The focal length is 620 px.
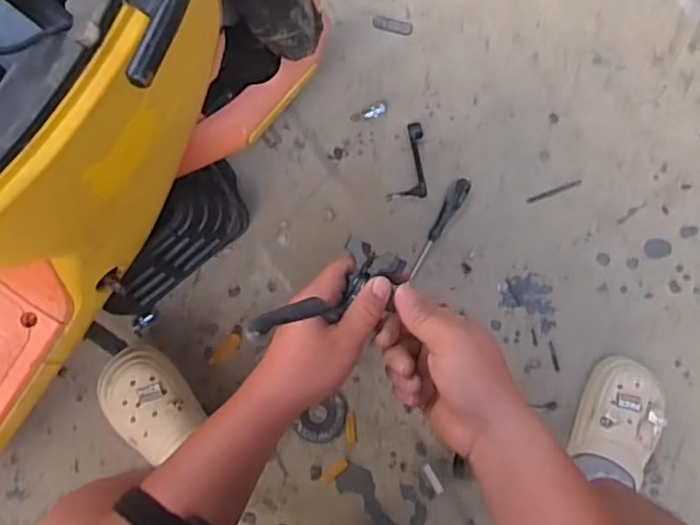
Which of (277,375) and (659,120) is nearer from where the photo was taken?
(277,375)

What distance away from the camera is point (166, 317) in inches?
40.74

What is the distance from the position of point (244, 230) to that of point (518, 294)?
456 mm

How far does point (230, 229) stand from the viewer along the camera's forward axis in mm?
965

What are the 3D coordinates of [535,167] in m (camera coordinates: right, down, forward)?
(0.308, -0.158, 1.038)

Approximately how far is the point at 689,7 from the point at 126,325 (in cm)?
107.3

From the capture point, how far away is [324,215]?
41.39 inches

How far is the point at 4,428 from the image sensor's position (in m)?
0.773

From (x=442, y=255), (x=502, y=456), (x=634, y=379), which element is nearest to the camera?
(x=502, y=456)

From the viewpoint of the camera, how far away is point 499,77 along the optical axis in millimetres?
1065

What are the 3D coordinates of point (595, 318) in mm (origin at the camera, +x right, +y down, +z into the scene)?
(391, 89, 993)

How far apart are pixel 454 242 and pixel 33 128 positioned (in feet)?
2.297

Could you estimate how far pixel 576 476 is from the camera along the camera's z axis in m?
0.421

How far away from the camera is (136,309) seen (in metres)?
0.970

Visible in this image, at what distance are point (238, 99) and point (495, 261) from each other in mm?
485

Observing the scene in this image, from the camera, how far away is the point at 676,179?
101.7 centimetres

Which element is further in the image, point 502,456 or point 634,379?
point 634,379

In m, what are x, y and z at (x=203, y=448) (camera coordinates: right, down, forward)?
(-0.104, 0.131, 0.441)

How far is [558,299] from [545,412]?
18.0cm

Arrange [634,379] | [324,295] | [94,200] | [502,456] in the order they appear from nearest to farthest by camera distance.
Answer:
[502,456], [324,295], [94,200], [634,379]

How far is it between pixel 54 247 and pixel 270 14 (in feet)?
1.033

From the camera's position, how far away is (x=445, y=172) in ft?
3.393

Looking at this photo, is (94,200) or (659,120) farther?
(659,120)
